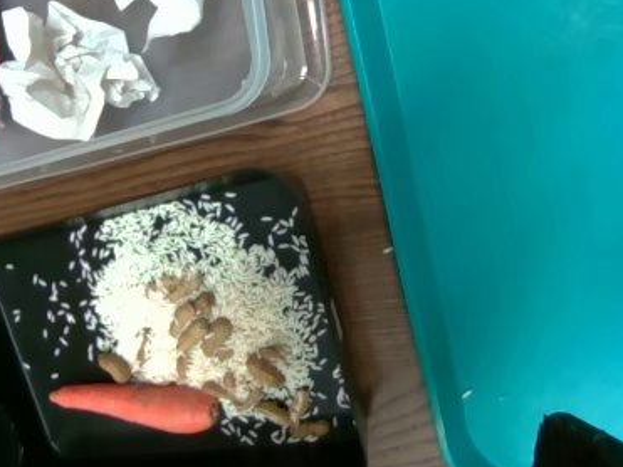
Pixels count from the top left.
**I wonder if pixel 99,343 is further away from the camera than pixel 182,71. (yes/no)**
yes

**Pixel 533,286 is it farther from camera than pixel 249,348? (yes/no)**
no

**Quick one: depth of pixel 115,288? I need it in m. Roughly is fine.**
around 0.35 meters

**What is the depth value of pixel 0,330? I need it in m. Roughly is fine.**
around 0.39 meters

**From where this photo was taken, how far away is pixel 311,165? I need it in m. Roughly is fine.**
around 0.30 meters

